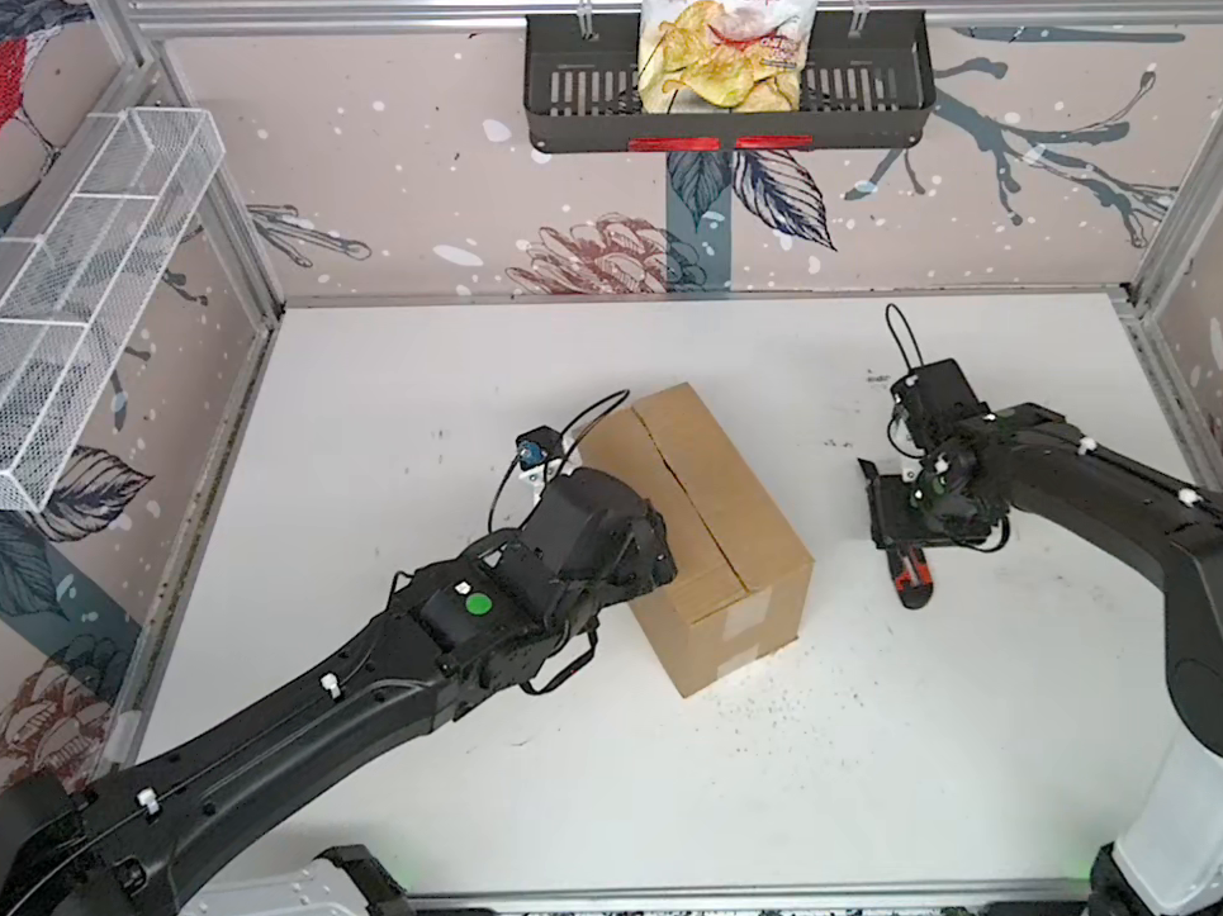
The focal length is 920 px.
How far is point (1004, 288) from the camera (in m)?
1.279
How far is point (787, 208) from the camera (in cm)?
119.1
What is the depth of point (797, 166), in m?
1.146
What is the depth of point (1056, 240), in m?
1.219
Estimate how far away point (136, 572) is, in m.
0.995
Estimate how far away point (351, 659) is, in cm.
51.1
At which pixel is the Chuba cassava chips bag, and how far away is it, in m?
(706, 51), 0.890 m
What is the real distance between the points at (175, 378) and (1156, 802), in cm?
114.6
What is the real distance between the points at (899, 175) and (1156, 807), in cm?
76.2
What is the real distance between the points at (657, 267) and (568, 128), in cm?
34.7
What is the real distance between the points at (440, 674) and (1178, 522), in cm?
43.3
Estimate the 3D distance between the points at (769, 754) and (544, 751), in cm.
21.0
